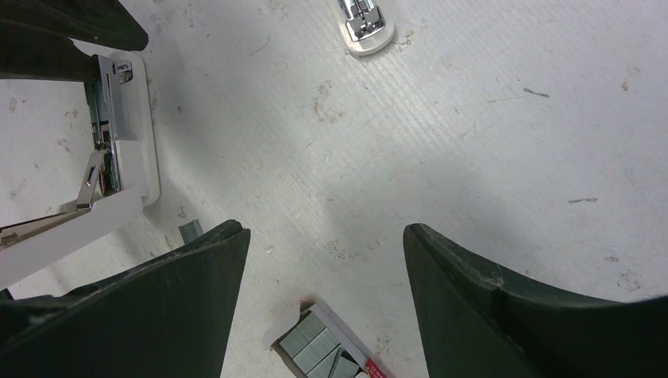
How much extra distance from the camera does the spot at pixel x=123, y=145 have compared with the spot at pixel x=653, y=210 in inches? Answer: 1.8
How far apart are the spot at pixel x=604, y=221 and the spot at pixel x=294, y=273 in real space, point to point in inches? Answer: 6.8
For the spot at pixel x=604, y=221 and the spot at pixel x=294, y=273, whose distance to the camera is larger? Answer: spot at pixel x=294, y=273
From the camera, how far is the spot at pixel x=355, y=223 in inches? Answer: 8.2
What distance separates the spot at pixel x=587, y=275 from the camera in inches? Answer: 7.0
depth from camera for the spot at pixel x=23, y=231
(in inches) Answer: 6.6
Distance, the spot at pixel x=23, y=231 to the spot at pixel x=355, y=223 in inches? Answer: 6.7
